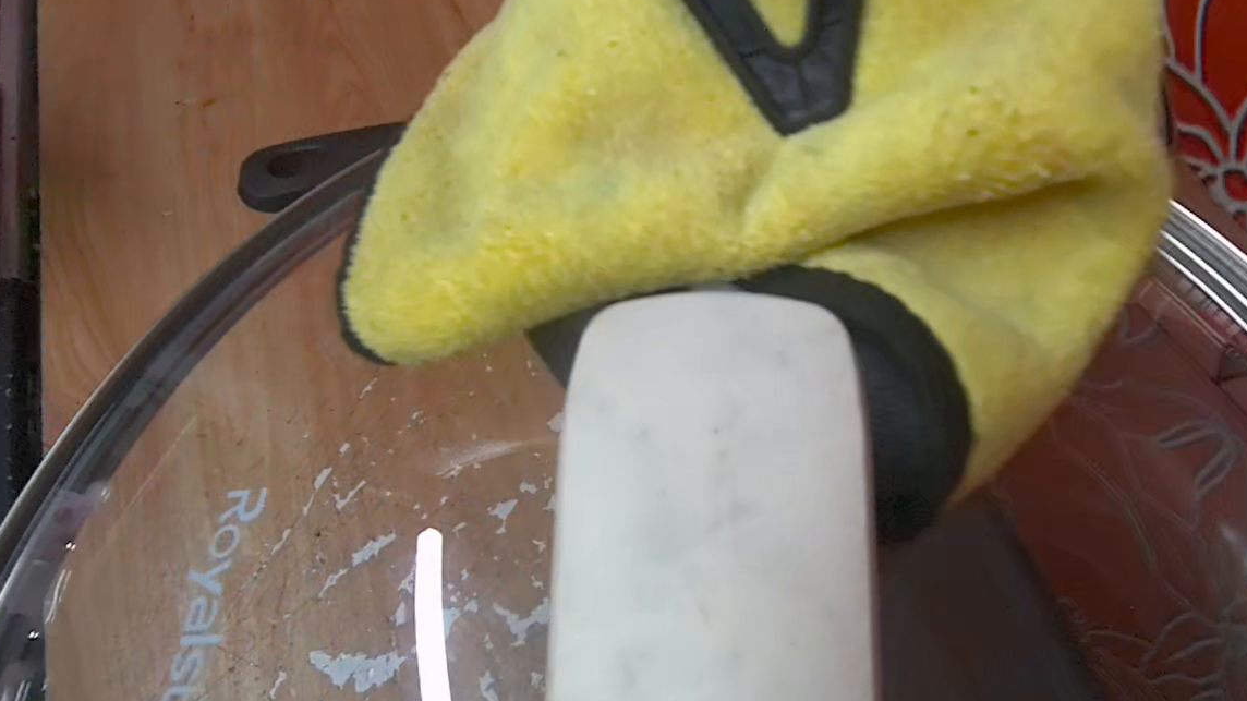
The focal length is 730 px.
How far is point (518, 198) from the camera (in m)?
0.136
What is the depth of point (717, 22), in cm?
13.1
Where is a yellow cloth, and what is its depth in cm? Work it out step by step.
Position in the image: (589, 171)
Edge pixels: (448, 69), (1158, 228)
Apparent size = √((1158 - 448)² + (228 - 69)²) = 728 px
True size ≈ 14.2 cm
Distance = focal length × true size / apparent size = 730 × 14.2 / 728 = 14.2 cm
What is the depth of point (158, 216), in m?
0.408
